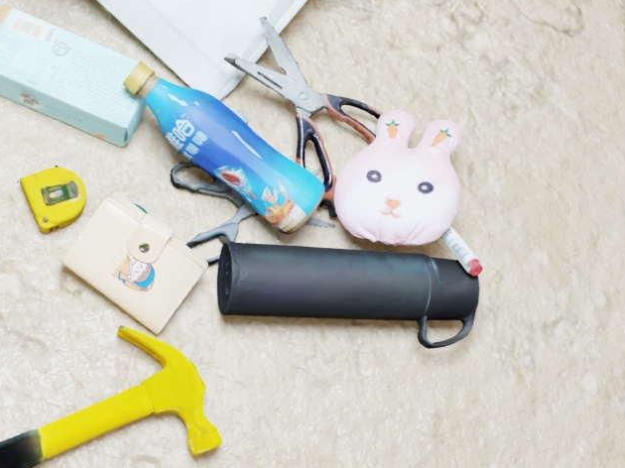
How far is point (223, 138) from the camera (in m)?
0.846
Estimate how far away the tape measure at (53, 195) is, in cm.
86.7
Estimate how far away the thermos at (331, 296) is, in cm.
85.6
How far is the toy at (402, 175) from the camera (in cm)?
90.7
